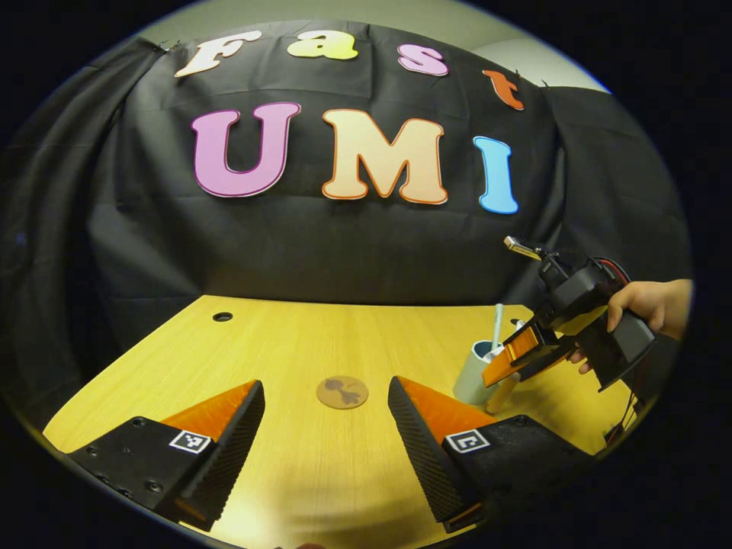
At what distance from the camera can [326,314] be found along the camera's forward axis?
23.76 inches

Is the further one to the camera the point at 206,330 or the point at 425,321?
the point at 425,321

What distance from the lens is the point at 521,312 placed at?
28.85 inches

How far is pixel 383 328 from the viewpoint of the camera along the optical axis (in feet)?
1.84

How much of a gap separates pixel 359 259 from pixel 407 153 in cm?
35.9

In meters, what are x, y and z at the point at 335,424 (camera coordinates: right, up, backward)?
(-0.033, -0.229, -0.269)

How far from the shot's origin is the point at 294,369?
380mm

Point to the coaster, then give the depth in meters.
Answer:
[342,392], 0.335 meters

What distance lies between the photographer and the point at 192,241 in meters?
0.53

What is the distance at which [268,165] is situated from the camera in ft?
1.69

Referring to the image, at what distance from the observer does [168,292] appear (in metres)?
0.53

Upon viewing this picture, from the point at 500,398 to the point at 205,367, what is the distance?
489 mm

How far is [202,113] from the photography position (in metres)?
0.42

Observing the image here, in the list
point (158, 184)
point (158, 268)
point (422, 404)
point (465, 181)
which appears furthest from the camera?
point (465, 181)

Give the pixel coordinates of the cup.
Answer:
(473,374)

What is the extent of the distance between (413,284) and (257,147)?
604mm

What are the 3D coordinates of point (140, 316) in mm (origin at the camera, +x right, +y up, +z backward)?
(-694, -150, -508)

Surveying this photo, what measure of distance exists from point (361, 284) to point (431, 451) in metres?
0.61
